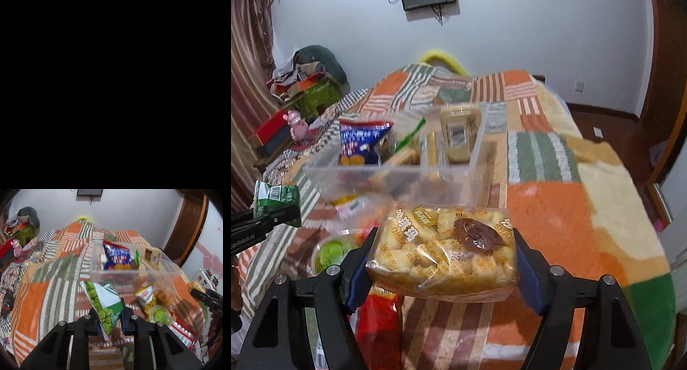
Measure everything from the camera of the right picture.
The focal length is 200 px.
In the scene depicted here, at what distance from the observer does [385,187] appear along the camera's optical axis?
0.20 metres

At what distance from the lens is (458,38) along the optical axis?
3.967 feet

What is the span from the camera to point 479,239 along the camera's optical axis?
9.4 centimetres

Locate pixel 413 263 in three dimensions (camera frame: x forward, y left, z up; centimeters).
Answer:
(8.3, 2.0, -3.6)

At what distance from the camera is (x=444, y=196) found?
0.19m

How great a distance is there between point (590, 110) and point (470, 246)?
204.3cm

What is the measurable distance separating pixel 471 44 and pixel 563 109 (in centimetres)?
116.8

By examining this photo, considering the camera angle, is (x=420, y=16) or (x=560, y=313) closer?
(x=560, y=313)

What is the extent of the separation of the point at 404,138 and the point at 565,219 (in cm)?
24.1

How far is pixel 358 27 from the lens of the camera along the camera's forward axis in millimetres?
1073

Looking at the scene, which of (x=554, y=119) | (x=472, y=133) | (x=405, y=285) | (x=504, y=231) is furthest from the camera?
(x=554, y=119)

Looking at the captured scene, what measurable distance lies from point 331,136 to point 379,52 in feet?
3.99

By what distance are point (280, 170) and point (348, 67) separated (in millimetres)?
1274

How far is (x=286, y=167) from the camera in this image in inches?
24.75

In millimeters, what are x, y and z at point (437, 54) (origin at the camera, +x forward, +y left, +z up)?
(1305, 151, 1040)

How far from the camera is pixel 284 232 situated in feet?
0.80

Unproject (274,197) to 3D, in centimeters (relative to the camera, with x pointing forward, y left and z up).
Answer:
(15.8, 22.1, -1.6)

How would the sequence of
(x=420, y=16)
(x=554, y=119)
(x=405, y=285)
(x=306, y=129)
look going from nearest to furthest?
(x=405, y=285) → (x=554, y=119) → (x=306, y=129) → (x=420, y=16)

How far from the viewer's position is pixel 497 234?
3.85 inches

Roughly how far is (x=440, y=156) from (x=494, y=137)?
0.11 m

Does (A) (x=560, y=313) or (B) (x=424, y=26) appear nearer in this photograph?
(A) (x=560, y=313)

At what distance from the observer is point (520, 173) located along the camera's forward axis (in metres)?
0.25

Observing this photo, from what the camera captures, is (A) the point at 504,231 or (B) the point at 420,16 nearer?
(A) the point at 504,231
